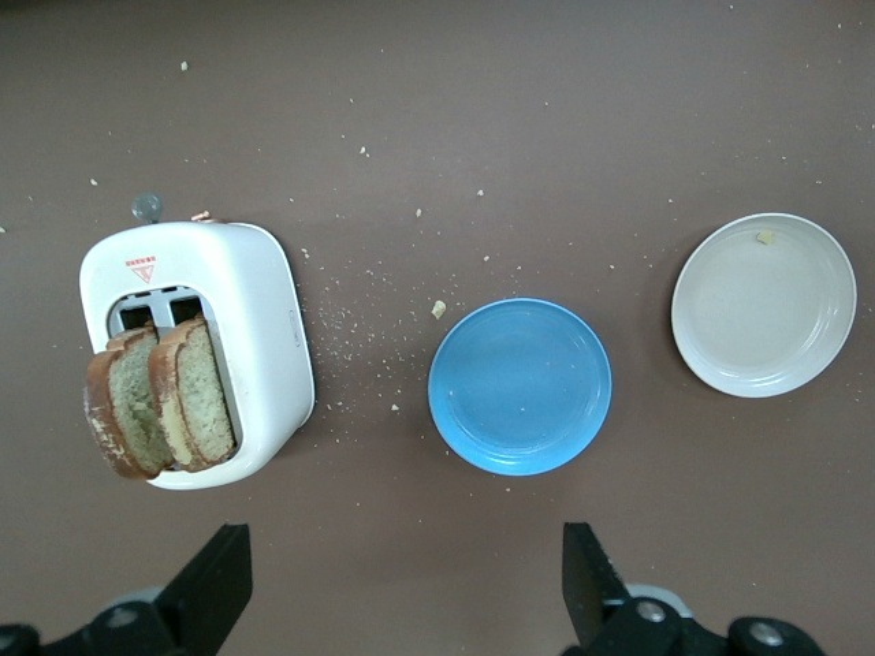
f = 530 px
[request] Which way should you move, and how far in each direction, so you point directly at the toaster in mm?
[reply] 208 millimeters left, 87 millimeters up
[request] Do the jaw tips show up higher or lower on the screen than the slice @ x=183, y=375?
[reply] lower
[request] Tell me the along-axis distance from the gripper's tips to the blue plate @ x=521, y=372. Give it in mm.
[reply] 425 millimeters
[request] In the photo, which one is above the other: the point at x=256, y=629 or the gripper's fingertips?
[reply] the gripper's fingertips
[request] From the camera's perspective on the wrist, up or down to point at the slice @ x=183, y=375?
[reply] up
